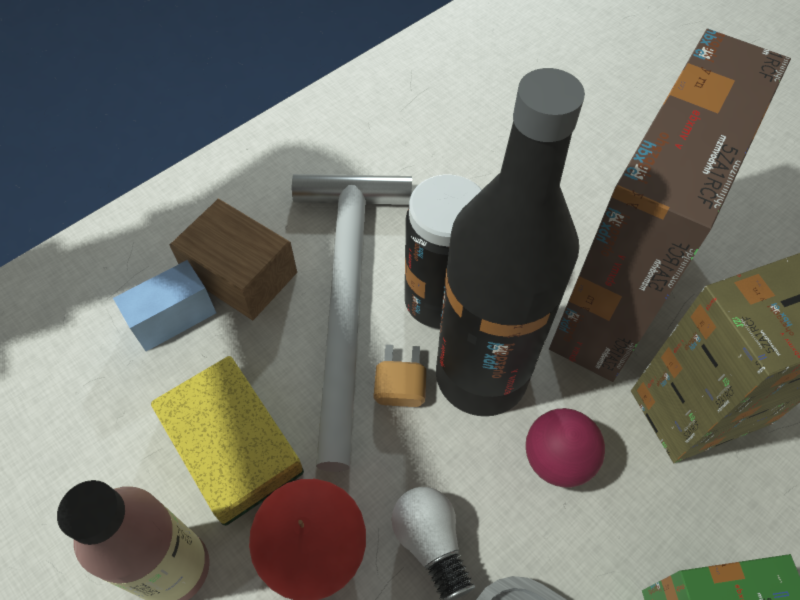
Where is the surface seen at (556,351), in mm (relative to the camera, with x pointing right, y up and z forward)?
(129, -43, 582)

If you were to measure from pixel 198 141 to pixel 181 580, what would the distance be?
1.362 metres

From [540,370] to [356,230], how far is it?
0.653 ft

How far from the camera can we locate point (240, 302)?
582 mm

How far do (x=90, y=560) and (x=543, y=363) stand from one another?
36.0cm

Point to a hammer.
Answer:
[344,296]

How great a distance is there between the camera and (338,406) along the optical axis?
534mm

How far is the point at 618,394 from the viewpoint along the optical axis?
0.567 m

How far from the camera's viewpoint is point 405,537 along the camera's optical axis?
0.476 meters

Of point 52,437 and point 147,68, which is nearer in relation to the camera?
point 52,437

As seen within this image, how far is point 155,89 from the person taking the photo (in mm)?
1740

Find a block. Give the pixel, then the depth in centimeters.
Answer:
(236, 258), 57.4 centimeters

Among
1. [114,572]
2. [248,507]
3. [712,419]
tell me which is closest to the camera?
[114,572]

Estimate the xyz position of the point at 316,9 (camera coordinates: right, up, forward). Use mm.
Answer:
(-225, 784, 1898)

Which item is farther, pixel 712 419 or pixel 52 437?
pixel 52 437

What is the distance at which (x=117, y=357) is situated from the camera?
1.910 feet

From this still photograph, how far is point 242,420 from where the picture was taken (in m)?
0.524

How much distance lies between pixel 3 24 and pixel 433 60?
1611mm

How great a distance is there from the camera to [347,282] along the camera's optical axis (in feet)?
1.937
